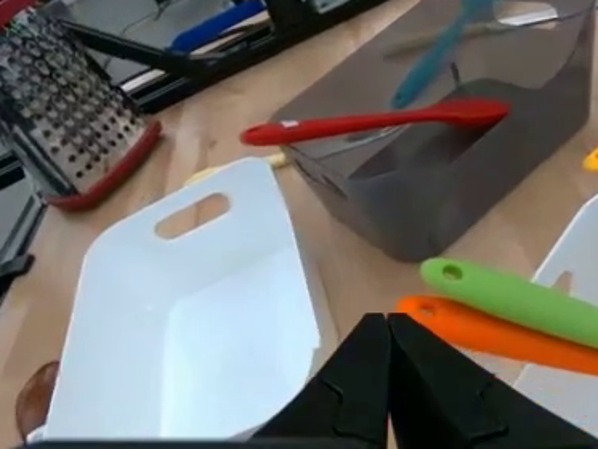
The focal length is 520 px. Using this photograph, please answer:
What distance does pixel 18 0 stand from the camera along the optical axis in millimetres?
531

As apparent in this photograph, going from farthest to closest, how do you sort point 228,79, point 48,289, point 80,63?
point 228,79 > point 80,63 > point 48,289

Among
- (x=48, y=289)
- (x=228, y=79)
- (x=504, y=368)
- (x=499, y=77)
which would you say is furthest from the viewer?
(x=228, y=79)

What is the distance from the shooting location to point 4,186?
0.802 meters

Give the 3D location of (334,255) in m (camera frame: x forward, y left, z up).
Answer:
(0.370, -0.026, -0.023)

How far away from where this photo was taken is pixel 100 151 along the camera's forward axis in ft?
1.952

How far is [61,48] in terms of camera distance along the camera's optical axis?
22.41 inches

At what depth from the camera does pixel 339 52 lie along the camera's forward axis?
60.9 cm

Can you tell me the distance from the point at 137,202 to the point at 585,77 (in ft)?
1.430

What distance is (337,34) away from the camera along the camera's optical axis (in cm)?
64.9

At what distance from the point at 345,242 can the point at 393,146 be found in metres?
0.097

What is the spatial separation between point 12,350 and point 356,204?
0.356 m

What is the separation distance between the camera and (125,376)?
322 millimetres

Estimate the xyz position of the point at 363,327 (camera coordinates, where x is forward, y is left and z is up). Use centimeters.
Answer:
(9.6, -1.2, -1.9)

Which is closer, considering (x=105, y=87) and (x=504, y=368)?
(x=504, y=368)

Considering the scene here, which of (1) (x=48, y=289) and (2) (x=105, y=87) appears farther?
(2) (x=105, y=87)

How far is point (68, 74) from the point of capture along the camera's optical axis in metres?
0.574

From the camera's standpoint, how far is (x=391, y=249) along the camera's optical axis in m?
0.328

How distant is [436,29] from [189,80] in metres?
0.383

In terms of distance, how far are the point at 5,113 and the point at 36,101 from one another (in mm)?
32

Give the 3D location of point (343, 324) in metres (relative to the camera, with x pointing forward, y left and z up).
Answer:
(0.321, -0.028, -0.062)

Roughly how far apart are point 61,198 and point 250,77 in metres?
0.267
